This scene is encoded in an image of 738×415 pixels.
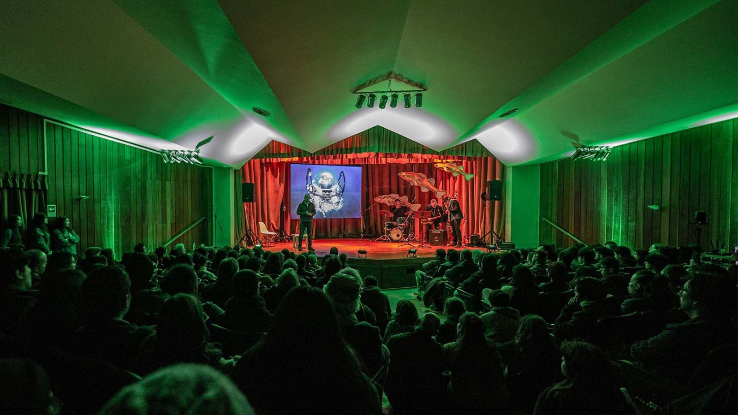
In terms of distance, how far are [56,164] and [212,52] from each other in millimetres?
4142

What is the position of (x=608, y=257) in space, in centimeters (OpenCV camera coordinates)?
(244, 51, 388)

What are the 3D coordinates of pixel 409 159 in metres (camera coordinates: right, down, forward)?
(1.25, -1.48, 11.83)

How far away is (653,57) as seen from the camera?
186 inches

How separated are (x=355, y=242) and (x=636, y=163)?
306 inches

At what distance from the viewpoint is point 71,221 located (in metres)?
6.32

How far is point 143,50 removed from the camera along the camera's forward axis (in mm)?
4203

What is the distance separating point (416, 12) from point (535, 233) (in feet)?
28.7

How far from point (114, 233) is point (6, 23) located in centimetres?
515

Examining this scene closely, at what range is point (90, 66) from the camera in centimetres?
393

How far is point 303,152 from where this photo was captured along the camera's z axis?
10.4 metres

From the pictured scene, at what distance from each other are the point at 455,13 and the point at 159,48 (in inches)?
130

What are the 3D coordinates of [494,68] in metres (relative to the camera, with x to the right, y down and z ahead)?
(1.57, -1.74, 4.78)

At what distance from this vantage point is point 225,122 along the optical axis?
24.5ft

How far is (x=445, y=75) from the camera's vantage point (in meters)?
5.66

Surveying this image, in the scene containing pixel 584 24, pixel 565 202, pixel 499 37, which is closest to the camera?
pixel 584 24

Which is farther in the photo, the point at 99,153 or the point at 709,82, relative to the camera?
the point at 99,153

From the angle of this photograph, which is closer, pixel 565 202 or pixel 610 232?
pixel 610 232

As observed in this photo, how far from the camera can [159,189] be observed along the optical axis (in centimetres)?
885

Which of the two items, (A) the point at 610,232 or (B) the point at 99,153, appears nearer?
(B) the point at 99,153

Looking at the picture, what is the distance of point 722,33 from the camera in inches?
156

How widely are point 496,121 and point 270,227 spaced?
8030mm

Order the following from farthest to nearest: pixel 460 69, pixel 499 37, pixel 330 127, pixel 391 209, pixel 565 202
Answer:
pixel 391 209, pixel 565 202, pixel 330 127, pixel 460 69, pixel 499 37
